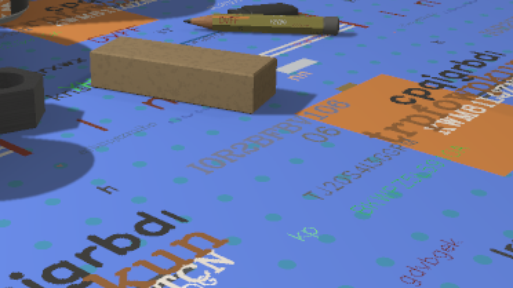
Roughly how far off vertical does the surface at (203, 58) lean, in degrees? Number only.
90

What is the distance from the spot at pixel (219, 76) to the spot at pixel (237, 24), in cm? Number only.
12

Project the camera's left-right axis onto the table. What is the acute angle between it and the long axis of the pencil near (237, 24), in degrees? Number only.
4

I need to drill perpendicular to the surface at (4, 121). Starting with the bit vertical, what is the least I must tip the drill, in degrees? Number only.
90

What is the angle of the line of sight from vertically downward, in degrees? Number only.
67

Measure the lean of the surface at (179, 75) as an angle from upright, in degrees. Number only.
0

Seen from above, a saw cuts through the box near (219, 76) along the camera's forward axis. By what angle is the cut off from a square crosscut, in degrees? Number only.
22

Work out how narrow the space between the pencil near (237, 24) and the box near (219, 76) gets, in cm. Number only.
8

